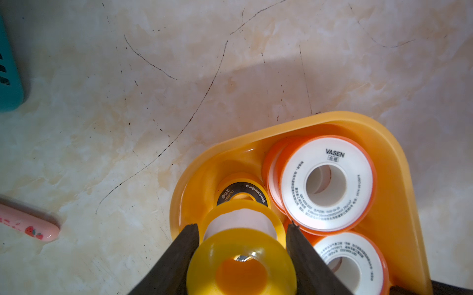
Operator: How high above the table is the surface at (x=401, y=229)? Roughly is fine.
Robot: 4 cm
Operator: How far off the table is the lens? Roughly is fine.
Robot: 17 cm
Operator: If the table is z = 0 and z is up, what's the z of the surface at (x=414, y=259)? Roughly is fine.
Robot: 5 cm
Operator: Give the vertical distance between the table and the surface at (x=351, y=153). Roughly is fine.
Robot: 5 cm
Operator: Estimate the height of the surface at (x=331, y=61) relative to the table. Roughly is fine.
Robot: 0 cm
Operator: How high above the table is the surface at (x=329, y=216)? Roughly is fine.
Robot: 5 cm
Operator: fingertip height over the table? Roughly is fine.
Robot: 7 cm
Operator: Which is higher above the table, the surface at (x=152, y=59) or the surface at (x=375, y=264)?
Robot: The surface at (x=375, y=264)
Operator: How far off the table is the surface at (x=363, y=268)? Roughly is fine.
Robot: 4 cm
